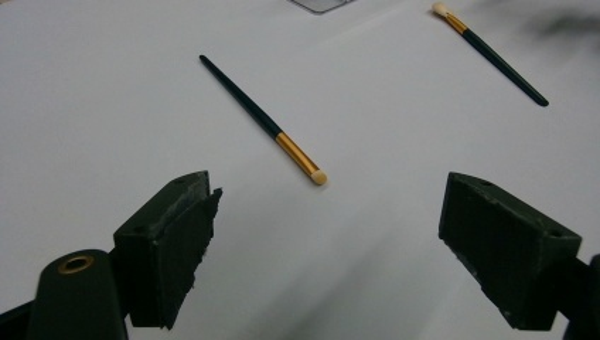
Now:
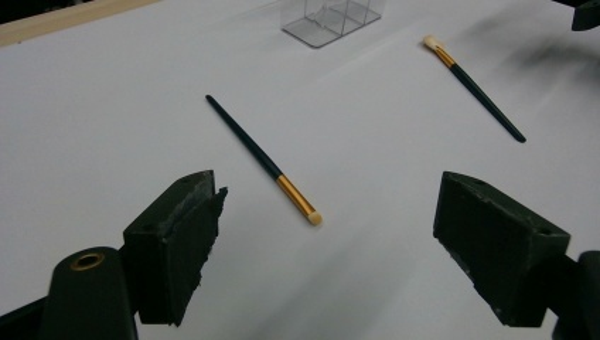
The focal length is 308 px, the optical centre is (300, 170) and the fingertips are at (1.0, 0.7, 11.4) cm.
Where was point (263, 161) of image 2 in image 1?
[262, 120]
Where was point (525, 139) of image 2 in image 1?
[548, 103]
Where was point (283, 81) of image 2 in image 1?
[284, 44]
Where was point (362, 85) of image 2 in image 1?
[369, 50]
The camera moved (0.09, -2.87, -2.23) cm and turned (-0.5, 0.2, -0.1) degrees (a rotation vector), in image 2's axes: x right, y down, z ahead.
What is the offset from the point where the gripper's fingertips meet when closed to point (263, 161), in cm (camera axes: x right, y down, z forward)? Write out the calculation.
Same point in image 1: (262, 120)
Lens distortion: small
Corrected for the turn = (262, 120) rotated by (0.5, -0.2, 0.1) degrees = (261, 117)
Parallax in y = 117 - 161 = -44 px
Pixels from centre = 117 - 170 = -53 px
Depth = (focal length * move down - pixels from centre * move ahead) / parallax = (308 * (-2.87) - (-53) * (-2.23)) / (-44) = (-883.96 - 118.19) / (-44) = -1002.15 / (-44) = 22.8 cm
Right of the camera = (x - centre x) * depth / focal length = (263 - 300) * 22.8 / 308 = -2.7 cm
Down from the camera = (y - centre y) * depth / focal length = (161 - 170) * 22.8 / 308 = -0.7 cm
From the fingertips = (right, down, depth) - fingertips = (-2.7, -0.7, 22.8) - (1.0, 0.7, 11.4) = (-3.7, -1.4, 11.4) cm
Between the fingers? no
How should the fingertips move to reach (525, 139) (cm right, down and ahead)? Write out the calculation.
Same point in image 1: (548, 103)
Lens distortion: small
Corrected for the turn = (548, 103) rotated by (0.5, -0.2, 0.1) degrees = (547, 101)
Parallax in y = 101 - 139 = -38 px
Pixels from centre = 101 - 170 = -69 px
Depth = (focal length * move down - pixels from centre * move ahead) / parallax = (308 * (-2.87) - (-69) * (-2.23)) / (-38) = (-883.96 - 153.87) / (-38) = -1037.83 / (-38) = 27.3 cm
Right of the camera: about 20.2 cm
Down from the camera: about -2.8 cm
From the fingertips = (right, down, depth) - fingertips = (20.2, -2.8, 27.3) - (1.0, 0.7, 11.4) = (19.2, -3.5, 15.9) cm
Between the fingers? no
